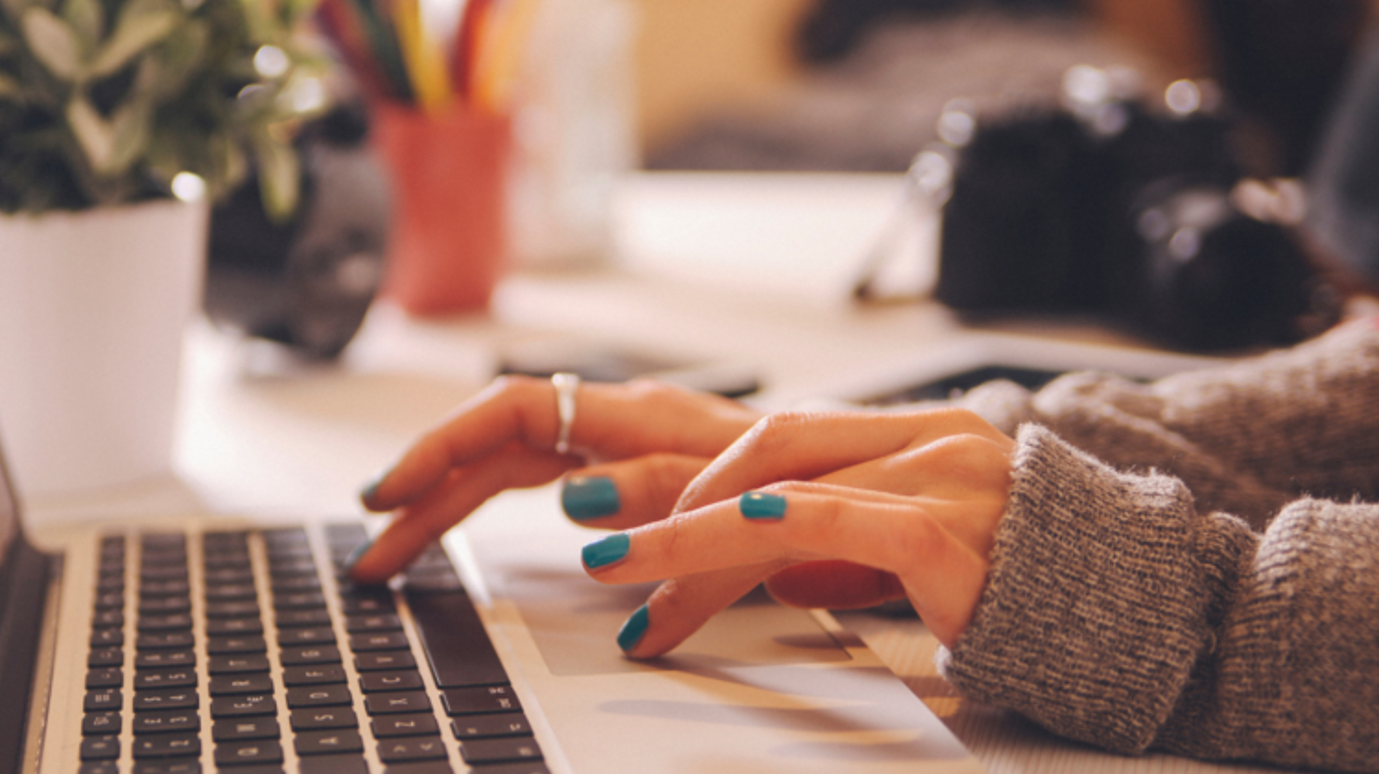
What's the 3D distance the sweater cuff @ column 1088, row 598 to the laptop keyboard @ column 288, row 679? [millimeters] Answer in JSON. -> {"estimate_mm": 192}
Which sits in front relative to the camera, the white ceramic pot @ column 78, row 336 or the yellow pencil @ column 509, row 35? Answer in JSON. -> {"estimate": "white ceramic pot"}
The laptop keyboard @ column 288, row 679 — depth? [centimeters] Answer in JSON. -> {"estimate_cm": 40.3}
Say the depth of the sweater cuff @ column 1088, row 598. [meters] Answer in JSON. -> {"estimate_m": 0.381}
